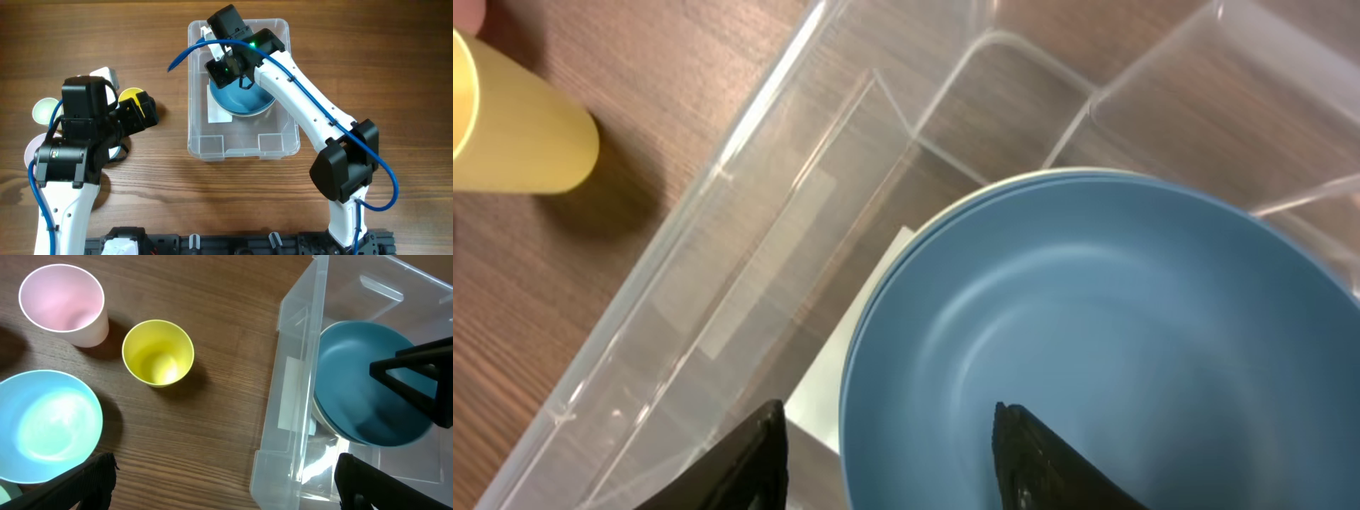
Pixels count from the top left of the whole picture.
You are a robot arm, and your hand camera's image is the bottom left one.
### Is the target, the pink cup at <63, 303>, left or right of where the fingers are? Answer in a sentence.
Horizontally, the pink cup at <63, 303> is offset from the gripper to the left.

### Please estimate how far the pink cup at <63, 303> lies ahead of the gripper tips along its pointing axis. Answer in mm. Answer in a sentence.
The fingertips would draw even with the pink cup at <63, 303> after a forward move of 227 mm.

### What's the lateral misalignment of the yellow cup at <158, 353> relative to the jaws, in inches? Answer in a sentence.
The lateral shift required before the jaws line up with the yellow cup at <158, 353> is 3.9 in left.

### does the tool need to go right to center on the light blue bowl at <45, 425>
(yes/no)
No

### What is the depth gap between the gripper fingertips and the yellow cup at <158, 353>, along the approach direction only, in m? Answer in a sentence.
The axial distance from the jaws to the yellow cup at <158, 353> is 0.241 m.

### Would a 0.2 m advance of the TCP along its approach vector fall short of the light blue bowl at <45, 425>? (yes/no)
No

